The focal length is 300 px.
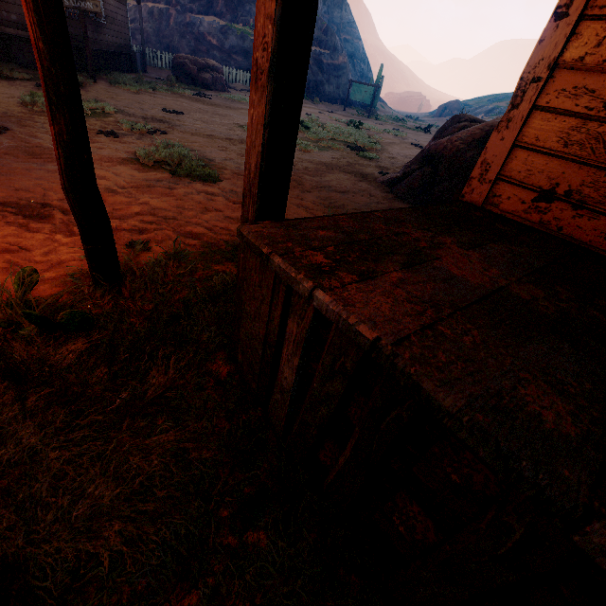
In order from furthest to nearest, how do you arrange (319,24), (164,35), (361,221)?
(319,24) → (164,35) → (361,221)

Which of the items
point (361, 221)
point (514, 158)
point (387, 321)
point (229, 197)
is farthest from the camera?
point (229, 197)

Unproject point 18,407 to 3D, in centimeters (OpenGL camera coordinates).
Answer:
(-109, -40, -116)

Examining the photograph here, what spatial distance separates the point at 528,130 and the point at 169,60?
29.2 meters

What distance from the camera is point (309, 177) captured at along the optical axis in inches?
238

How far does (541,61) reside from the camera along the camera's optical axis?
1.83 meters

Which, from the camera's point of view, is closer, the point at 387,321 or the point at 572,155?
the point at 387,321

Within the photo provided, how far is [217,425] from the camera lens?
158 cm

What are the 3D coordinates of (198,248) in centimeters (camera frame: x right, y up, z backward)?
(-104, 54, -302)

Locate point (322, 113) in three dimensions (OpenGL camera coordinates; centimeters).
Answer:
(116, 1135, -1811)

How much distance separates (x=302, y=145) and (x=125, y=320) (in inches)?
311

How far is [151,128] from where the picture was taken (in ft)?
22.1

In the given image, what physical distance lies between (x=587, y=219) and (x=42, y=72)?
3.08m

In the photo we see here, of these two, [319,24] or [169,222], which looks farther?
[319,24]

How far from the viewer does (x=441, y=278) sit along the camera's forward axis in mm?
1141

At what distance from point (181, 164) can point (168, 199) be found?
5.44ft

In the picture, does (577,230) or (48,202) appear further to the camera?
(48,202)

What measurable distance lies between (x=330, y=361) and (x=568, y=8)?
240 cm

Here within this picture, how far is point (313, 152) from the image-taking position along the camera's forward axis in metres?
8.27

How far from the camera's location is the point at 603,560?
0.50 metres

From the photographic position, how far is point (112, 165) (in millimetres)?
4438

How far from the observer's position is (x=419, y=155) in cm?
660

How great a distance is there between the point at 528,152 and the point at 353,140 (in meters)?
10.9
